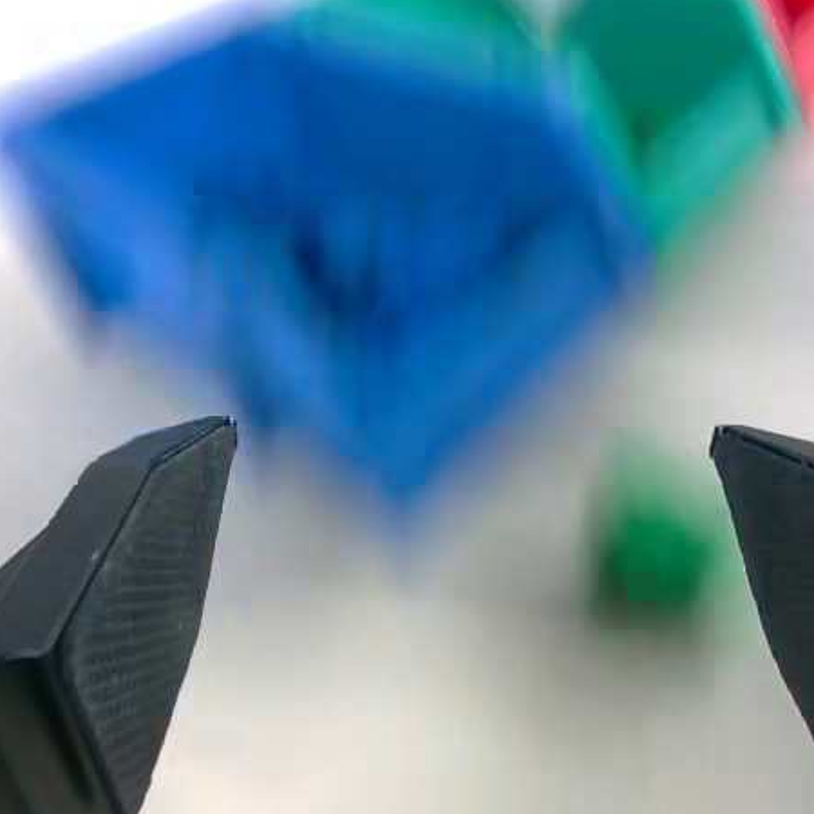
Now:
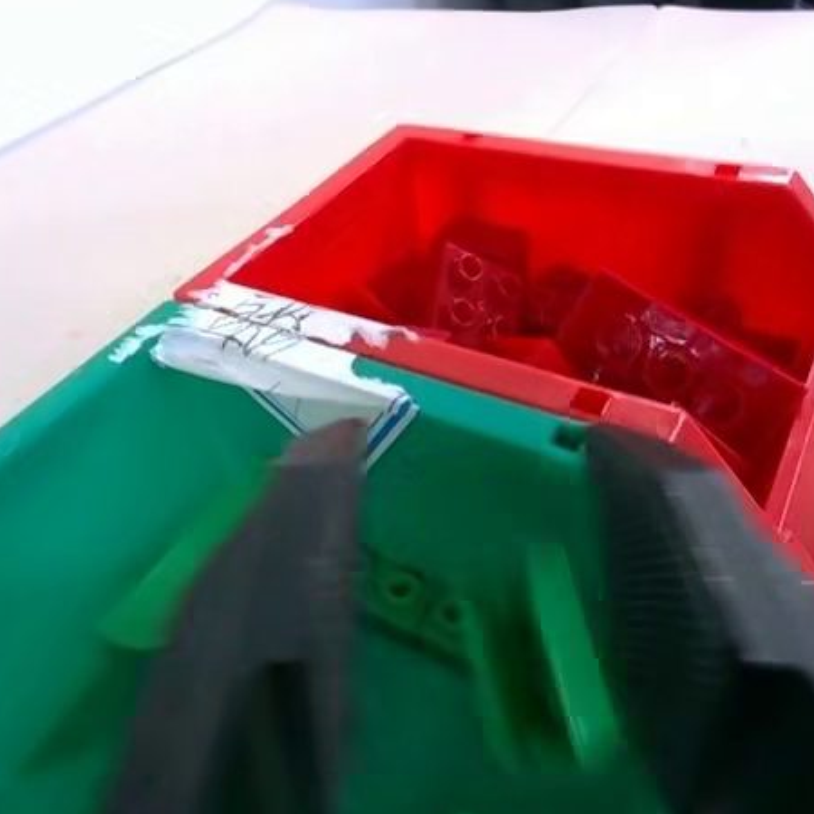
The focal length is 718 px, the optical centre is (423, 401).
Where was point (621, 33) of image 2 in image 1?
out of view
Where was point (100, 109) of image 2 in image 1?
out of view
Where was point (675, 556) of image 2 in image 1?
on the gripper
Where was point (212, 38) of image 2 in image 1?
out of view
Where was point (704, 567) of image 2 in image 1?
on the gripper
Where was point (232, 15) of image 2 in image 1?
out of view
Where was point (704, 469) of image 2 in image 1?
on the gripper
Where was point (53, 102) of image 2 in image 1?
out of view
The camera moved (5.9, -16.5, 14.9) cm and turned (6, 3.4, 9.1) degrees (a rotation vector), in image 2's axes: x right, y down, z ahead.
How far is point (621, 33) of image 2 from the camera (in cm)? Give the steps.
In image 1: out of view, so can't triangulate
Depth by eye ≈ 56.9 cm
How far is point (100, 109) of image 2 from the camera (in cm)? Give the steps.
In image 1: out of view, so can't triangulate
Depth by eye ≈ 56.8 cm
